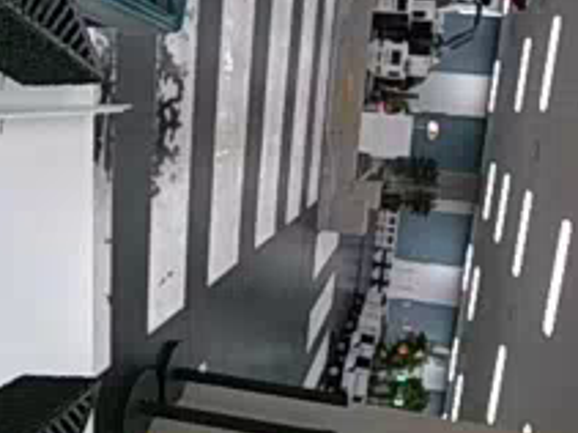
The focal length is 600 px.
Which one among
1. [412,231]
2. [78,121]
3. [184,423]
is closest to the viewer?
[78,121]

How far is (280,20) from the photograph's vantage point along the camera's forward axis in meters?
4.176

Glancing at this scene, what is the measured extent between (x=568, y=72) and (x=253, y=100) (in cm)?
482.7

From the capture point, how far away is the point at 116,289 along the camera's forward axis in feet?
7.591

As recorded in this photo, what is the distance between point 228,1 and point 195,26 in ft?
1.538

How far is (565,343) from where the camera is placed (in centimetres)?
558.3

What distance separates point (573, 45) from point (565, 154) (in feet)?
4.312

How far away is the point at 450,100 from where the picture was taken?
500.42 inches

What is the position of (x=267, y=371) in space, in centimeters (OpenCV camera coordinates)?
(-18.8, 134.5, 513.4)

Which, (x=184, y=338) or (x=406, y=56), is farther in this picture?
(x=406, y=56)

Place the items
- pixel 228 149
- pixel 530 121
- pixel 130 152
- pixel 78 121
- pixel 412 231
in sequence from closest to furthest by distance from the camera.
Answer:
1. pixel 78 121
2. pixel 130 152
3. pixel 228 149
4. pixel 530 121
5. pixel 412 231

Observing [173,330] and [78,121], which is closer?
[78,121]

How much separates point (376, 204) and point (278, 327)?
3.686 meters

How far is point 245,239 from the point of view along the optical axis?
398.4cm

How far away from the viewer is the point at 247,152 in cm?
378.3

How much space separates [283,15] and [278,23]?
0.558ft

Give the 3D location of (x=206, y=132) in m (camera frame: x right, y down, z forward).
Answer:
(-0.414, -0.422, 3.037)

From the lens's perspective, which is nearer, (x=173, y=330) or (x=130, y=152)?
(x=130, y=152)

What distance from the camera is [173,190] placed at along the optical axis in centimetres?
271.7

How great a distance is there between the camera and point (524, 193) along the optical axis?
28.508 feet

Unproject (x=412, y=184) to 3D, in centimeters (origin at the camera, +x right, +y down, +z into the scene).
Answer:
(275.7, -70.2, 1323.4)

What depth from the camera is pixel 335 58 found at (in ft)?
21.551

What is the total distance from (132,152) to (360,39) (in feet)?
18.645
